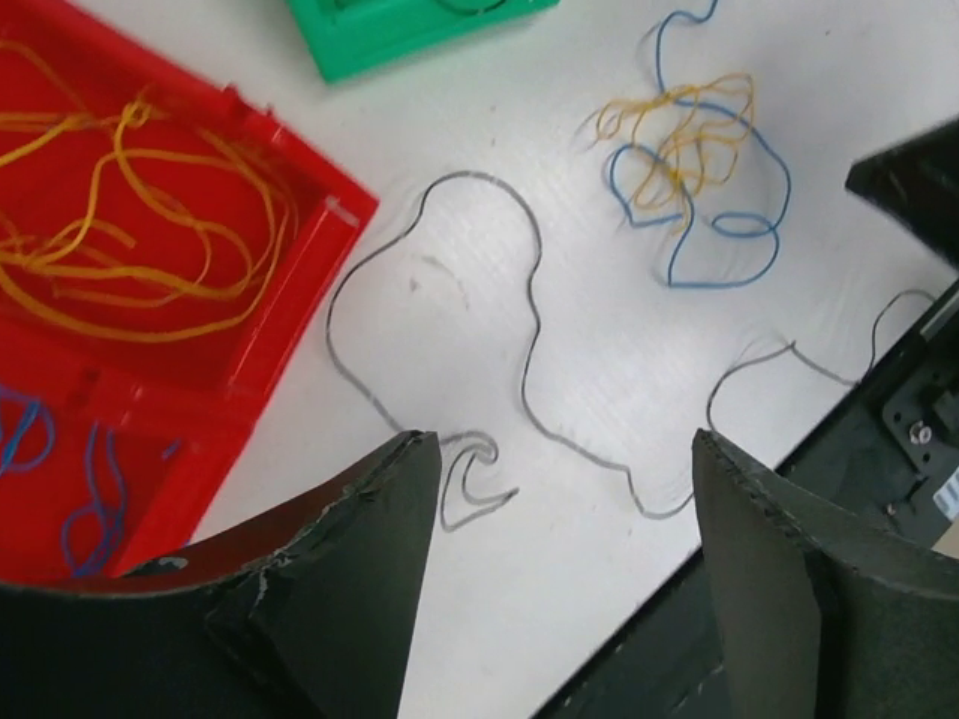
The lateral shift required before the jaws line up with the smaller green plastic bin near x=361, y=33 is 0.089 metres to the left.
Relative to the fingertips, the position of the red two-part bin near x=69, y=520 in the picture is lower.
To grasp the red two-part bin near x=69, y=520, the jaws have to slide left.
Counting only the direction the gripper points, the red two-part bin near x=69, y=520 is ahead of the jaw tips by 0.056 metres.
